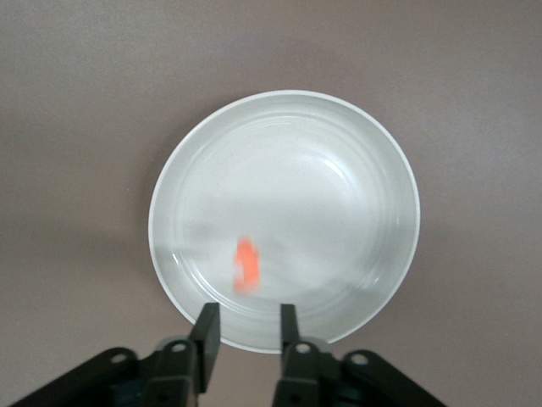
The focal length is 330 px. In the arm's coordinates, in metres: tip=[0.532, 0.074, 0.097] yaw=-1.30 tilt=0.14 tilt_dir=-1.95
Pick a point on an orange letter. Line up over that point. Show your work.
Orange letter: pixel (246, 265)
Going straight down, the gripper lands at: (243, 256)
Gap right in the picture ≈ 0.002 m
Gap up in the picture ≈ -0.009 m
Picture right, in the arm's axes = (cos(yaw), sin(yaw)) = (cos(-1.30), sin(-1.30)) = (0.267, -0.964)
Picture up, in the arm's axes = (-sin(yaw), cos(yaw)) = (0.964, 0.267)
Move = gap right × picture right + gap up × picture up = 0.002 × (0.267, -0.964) + (-0.009) × (0.964, 0.267) = (-0.008, -0.004) m
Target = tip + move = (0.532, 0.074) + (-0.008, -0.004) = (0.524, 0.070) m
Distance to move = √((-0.008)² + (-0.004)²) = 0.009 m
Lined up before moving (within 0.02 m)? 0.009 < 0.02, so yes
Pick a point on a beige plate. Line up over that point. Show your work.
Beige plate: pixel (339, 187)
Going straight down, the gripper lands at: (243, 256)
Gap right in the picture ≈ 0.075 m
Gap up in the picture ≈ 0.052 m
Picture right, in the arm's axes = (cos(yaw), sin(yaw)) = (cos(-1.30), sin(-1.30)) = (0.267, -0.964)
Picture up, in the arm's axes = (-sin(yaw), cos(yaw)) = (0.964, 0.267)
Move = gap right × picture right + gap up × picture up = 0.075 × (0.267, -0.964) + 0.052 × (0.964, 0.267) = (0.070, -0.058) m
Target = tip + move = (0.532, 0.074) + (0.070, -0.058) = (0.602, 0.016) m
Distance to move = √(0.070² + (-0.058)²) = 0.091 m
Lined up before moving (within 0.02 m)? 0.091 ≥ 0.02, so no
